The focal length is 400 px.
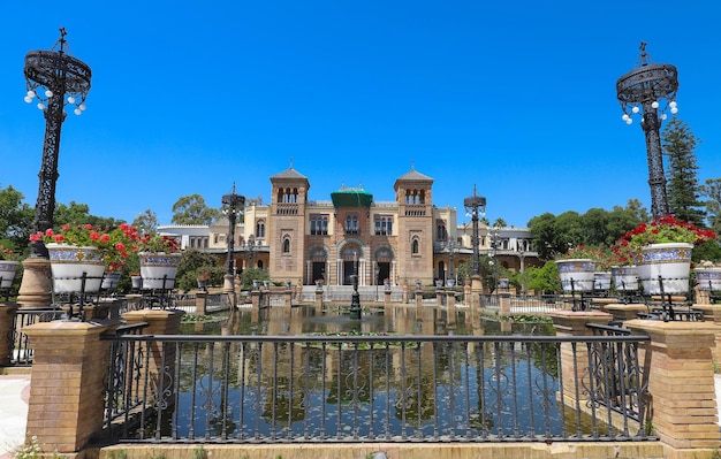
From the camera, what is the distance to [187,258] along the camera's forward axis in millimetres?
33719

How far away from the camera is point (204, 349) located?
10641 millimetres

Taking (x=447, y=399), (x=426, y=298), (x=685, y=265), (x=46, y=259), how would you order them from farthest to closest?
(x=426, y=298)
(x=46, y=259)
(x=447, y=399)
(x=685, y=265)

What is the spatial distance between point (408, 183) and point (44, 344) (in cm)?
4790

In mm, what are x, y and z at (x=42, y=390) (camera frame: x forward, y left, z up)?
(3457, 2729, -1382)

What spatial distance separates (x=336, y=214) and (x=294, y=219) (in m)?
5.34

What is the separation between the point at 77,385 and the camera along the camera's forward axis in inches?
137

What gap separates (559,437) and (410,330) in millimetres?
11449

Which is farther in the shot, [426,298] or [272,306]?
[426,298]

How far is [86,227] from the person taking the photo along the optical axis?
4.20m

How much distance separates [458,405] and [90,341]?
15.5 feet

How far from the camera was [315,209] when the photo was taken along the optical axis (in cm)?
5084

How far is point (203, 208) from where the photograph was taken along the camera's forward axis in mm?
68125

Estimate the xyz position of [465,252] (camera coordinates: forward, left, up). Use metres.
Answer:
(51.25, -13.39, -2.93)

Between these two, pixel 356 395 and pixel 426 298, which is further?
pixel 426 298

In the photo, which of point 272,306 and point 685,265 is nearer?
point 685,265

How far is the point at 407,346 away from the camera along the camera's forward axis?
1105 centimetres

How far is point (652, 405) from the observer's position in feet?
13.0

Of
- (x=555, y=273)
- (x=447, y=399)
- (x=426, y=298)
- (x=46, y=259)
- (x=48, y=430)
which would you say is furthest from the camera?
(x=426, y=298)

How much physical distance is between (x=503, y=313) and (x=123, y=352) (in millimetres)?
19406

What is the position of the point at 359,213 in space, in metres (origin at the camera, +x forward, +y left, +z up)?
(50.44, 0.07, 2.02)

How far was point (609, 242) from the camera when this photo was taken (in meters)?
46.4

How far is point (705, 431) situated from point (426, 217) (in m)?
46.4
